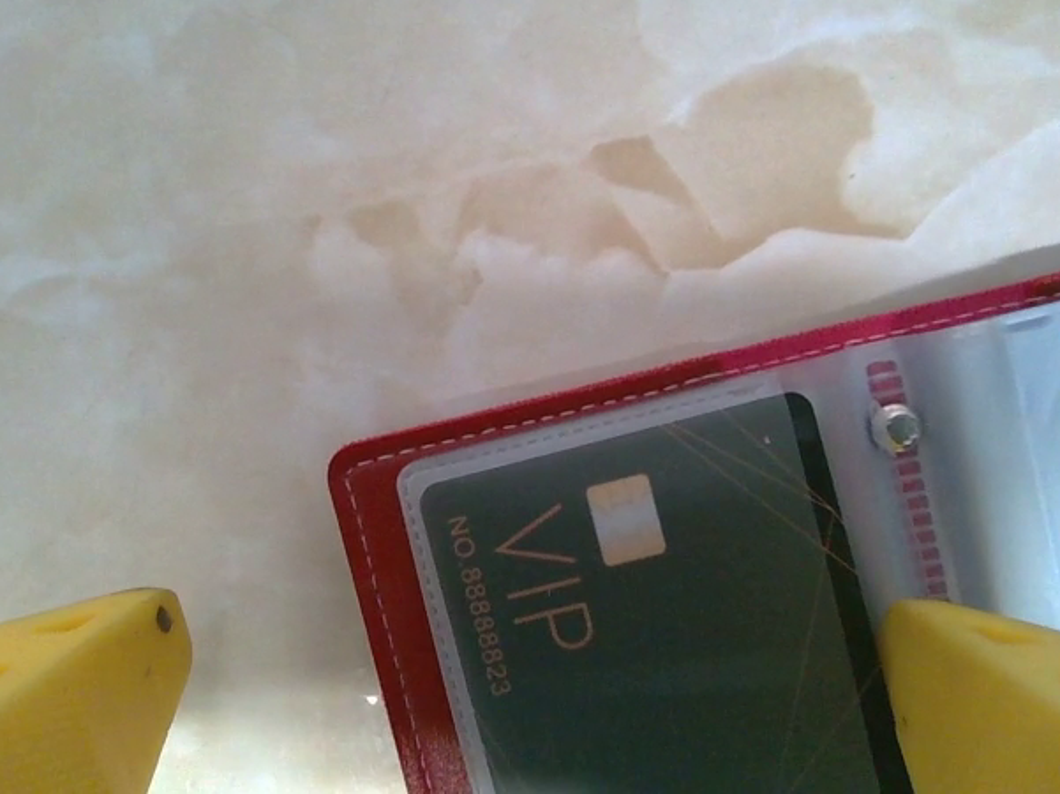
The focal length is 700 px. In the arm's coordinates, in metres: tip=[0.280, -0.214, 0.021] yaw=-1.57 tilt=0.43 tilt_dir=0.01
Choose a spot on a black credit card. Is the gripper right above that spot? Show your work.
Black credit card: pixel (679, 618)
Going straight down, the gripper lands at: (530, 629)
Offset right in the picture ≈ 0.019 m
Offset up in the picture ≈ 0.003 m
Picture right, in the arm's axes = (cos(yaw), sin(yaw)) = (cos(-1.57), sin(-1.57)) = (0.001, -1.000)
Picture up, in the arm's axes = (-sin(yaw), cos(yaw)) = (1.000, 0.001)
Move = offset right × picture right + offset up × picture up = 0.019 × (0.001, -1.000) + 0.003 × (1.000, 0.001) = (0.003, -0.019) m
Target = tip + move = (0.280, -0.214) + (0.003, -0.019) = (0.283, -0.233) m
Length of the move = √(0.003² + (-0.019)²) = 0.019 m
Lined up (within 0.02 m)? 0.019 < 0.02, so yes
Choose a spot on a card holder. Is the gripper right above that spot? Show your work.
Card holder: pixel (383, 565)
Going straight down, the gripper lands at: (530, 629)
Offset right in the picture ≈ -0.020 m
Offset up in the picture ≈ 0.009 m
Picture right, in the arm's axes = (cos(yaw), sin(yaw)) = (cos(-1.57), sin(-1.57)) = (0.001, -1.000)
Picture up, in the arm's axes = (-sin(yaw), cos(yaw)) = (1.000, 0.001)
Move = offset right × picture right + offset up × picture up = -0.020 × (0.001, -1.000) + 0.009 × (1.000, 0.001) = (0.009, 0.020) m
Target = tip + move = (0.280, -0.214) + (0.009, 0.020) = (0.289, -0.194) m
Length of the move = √(0.009² + 0.020²) = 0.022 m
Lined up (within 0.02 m)? 0.022 ≥ 0.02, so no
